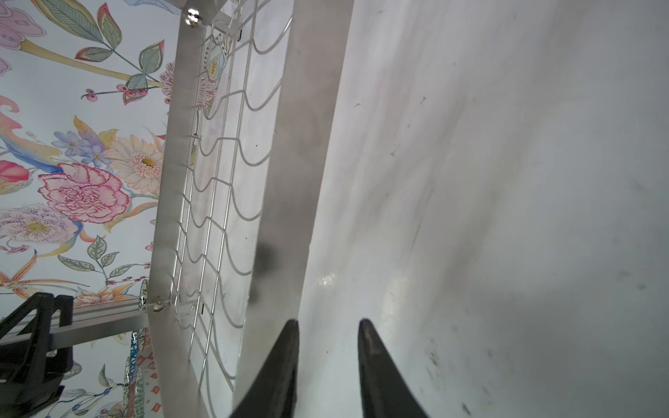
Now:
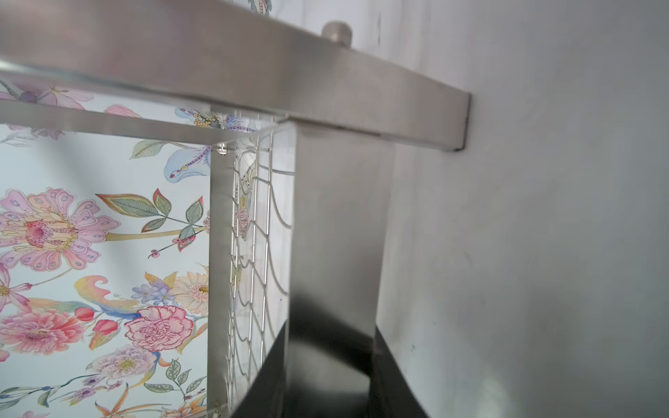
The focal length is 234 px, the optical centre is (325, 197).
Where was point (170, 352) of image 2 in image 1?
[96, 227]
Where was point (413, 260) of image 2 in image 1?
[449, 18]
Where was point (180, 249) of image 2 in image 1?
[125, 101]
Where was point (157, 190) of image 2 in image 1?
[104, 6]
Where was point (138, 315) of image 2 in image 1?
[59, 169]
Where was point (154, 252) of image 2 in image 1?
[90, 93]
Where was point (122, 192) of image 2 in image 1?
out of view
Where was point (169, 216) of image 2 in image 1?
[117, 51]
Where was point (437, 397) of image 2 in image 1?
[442, 132]
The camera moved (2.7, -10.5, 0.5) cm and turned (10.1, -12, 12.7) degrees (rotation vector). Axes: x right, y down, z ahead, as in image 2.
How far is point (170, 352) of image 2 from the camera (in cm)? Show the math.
Same point in image 1: (96, 227)
Lens distortion: small, but non-square pixels can throw off triangulation
Depth ≈ 59.6 cm
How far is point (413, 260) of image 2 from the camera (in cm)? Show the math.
Same point in image 1: (449, 18)
Lens distortion: small, but non-square pixels can throw off triangulation
Depth ≈ 11.1 cm
